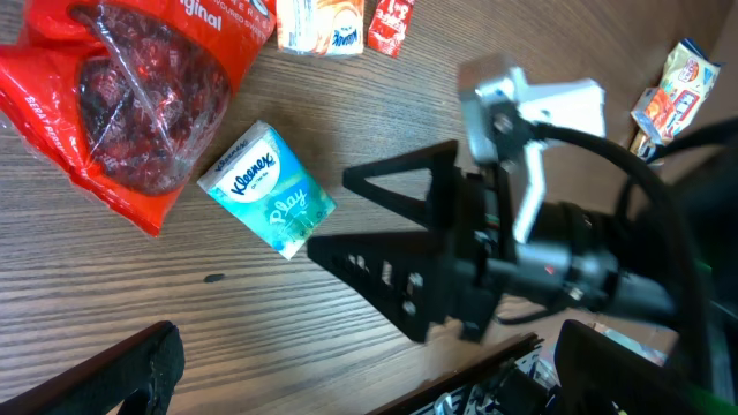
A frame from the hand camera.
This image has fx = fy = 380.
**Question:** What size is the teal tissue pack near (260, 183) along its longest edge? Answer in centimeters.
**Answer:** 7.1

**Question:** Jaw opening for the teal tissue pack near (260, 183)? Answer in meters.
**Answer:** 0.048

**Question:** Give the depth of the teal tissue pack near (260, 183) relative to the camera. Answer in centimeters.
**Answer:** 21.1

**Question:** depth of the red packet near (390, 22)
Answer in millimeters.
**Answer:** 259

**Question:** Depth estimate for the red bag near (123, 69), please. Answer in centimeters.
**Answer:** 13.7

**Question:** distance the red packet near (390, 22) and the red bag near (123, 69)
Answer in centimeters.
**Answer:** 17.9

